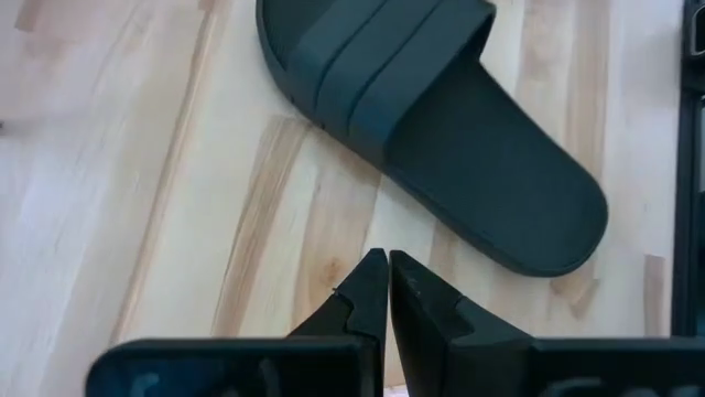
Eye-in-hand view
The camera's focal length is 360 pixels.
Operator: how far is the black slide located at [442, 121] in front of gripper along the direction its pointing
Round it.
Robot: 0.14 m along the approach axis.
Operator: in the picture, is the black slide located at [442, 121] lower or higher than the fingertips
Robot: The black slide located at [442, 121] is higher in the picture.
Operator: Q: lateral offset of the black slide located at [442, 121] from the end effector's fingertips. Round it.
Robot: 0.05 m right, more or less.
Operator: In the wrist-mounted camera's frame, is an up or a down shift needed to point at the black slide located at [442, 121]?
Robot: Should be up.
